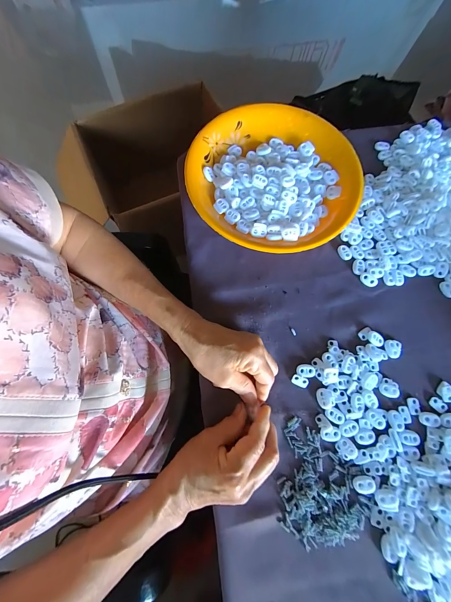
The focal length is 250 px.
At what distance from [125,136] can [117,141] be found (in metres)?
0.037

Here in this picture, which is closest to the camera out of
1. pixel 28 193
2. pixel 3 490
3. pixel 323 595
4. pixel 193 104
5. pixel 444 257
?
pixel 3 490

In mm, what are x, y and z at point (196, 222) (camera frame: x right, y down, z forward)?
(-45, -118, 357)

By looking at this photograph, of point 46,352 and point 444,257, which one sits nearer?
point 46,352

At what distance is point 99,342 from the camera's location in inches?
9.41

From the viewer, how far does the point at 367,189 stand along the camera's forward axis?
0.381 m

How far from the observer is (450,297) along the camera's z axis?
0.362m

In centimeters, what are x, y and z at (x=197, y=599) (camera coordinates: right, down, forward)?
(-7.1, 67.3, 61.6)

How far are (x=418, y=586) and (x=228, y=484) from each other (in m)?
0.223

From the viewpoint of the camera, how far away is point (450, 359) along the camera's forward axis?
0.346 metres

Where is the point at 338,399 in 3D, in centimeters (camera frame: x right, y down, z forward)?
(13.2, 11.4, 31.7)

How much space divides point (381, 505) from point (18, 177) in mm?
503

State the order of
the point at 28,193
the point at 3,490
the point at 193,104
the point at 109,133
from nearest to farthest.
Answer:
1. the point at 3,490
2. the point at 28,193
3. the point at 193,104
4. the point at 109,133

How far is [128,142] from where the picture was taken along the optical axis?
80.0 centimetres

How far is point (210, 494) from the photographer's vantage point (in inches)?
9.69

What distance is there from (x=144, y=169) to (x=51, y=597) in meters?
1.015

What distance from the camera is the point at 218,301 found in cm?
33.3

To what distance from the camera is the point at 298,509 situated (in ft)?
0.952

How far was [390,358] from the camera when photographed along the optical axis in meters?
0.335

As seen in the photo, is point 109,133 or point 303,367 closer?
point 303,367

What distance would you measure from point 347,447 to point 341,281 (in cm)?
20.1

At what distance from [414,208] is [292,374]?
0.297 meters

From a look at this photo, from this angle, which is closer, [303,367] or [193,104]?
[303,367]
